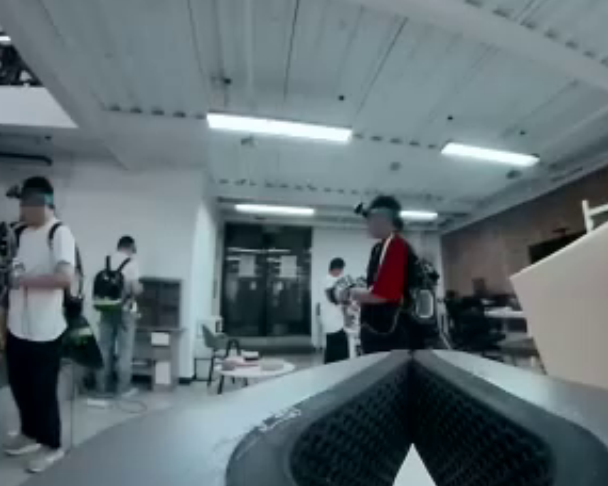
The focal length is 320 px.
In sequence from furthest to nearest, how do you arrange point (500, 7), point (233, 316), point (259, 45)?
1. point (233, 316)
2. point (259, 45)
3. point (500, 7)

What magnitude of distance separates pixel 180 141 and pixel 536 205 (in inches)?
197.88

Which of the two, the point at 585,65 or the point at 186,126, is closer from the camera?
the point at 585,65

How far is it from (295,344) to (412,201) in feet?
9.737

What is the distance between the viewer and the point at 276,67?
7.914ft

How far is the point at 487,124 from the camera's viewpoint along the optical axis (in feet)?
9.423

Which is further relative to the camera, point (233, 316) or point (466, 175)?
point (233, 316)

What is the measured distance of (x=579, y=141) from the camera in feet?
9.269

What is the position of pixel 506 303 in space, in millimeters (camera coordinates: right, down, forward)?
(3053, 1052, 4336)

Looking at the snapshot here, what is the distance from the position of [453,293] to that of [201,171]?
15.338 feet

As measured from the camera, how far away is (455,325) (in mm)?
4705

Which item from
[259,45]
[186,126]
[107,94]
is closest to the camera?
[259,45]

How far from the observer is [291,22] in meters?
1.931

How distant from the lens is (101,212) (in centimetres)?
422.5

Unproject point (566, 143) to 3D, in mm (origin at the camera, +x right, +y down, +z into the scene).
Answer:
(3143, -1162, 2922)

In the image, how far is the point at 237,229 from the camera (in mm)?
5635

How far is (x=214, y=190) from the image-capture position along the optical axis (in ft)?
17.278

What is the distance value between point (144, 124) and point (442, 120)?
3196 millimetres

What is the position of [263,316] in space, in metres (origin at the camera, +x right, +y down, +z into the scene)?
(-0.658, 1.167, 5.304)

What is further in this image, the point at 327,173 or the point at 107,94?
the point at 327,173

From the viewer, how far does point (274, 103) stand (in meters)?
2.926

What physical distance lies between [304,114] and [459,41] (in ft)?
5.420

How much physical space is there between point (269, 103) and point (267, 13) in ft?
3.526
